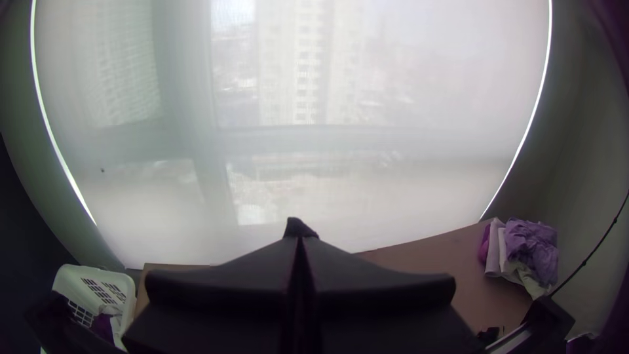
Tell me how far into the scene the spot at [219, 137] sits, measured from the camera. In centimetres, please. 54.1
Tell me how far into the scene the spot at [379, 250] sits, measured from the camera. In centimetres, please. 55.6
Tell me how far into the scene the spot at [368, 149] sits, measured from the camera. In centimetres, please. 63.0
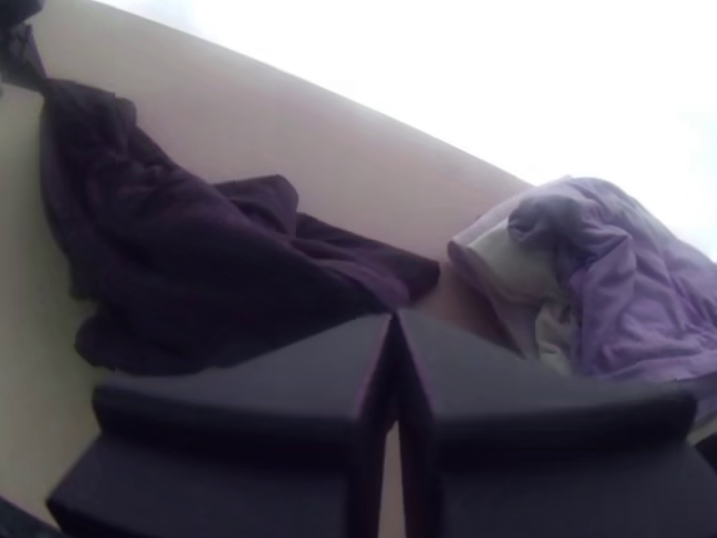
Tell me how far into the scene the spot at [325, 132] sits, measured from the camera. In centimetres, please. 51.1
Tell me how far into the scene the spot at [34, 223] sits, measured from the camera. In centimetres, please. 34.9
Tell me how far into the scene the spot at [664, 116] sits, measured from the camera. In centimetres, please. 55.5
